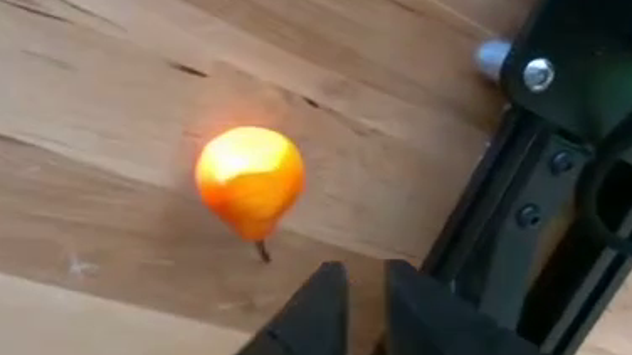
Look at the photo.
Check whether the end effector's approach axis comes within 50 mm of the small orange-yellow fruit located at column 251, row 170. Yes
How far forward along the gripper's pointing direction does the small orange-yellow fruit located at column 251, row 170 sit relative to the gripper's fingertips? It's 4.7 cm.
